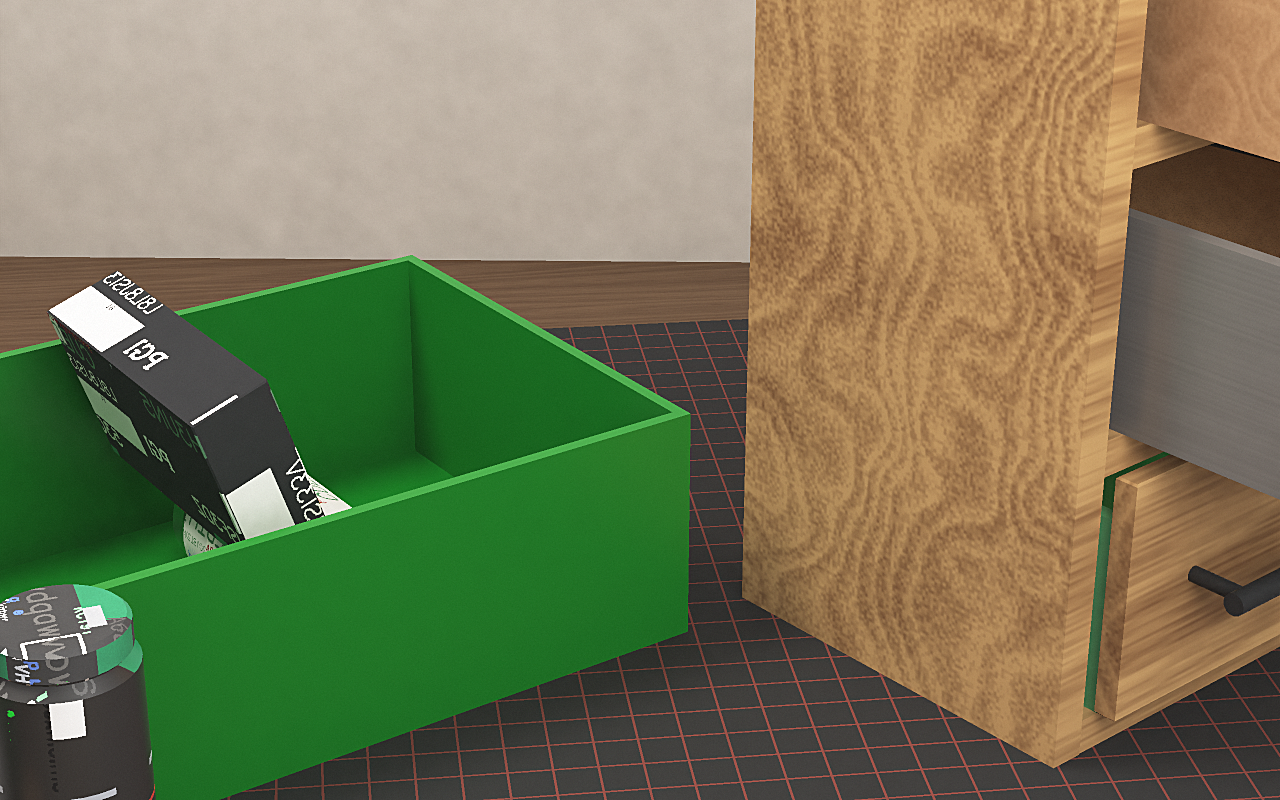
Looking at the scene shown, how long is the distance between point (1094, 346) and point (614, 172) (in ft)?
7.961

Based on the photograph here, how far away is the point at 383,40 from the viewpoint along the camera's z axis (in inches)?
131.96

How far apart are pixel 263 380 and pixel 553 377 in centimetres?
19.6

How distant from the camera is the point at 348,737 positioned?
1118 millimetres

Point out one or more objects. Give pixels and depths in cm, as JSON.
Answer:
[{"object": "box", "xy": [185, 412], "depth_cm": 110.6}]

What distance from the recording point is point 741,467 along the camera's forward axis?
139.6cm

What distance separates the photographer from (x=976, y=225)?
3.473ft

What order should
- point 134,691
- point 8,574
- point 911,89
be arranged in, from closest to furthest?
point 134,691
point 911,89
point 8,574

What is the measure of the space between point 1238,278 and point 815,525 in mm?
280

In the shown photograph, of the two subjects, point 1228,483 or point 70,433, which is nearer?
point 1228,483

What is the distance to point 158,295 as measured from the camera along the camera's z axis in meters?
3.356

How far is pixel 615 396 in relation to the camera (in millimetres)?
1216

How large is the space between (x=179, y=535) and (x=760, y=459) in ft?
0.974

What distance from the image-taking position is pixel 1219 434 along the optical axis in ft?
3.356

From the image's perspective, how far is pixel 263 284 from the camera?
339.5cm

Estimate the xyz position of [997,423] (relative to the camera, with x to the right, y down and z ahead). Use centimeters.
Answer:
(15.8, 1.0, 108.1)

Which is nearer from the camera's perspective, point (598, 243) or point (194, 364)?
point (194, 364)

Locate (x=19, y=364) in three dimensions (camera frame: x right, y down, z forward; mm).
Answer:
(-314, -18, 1240)
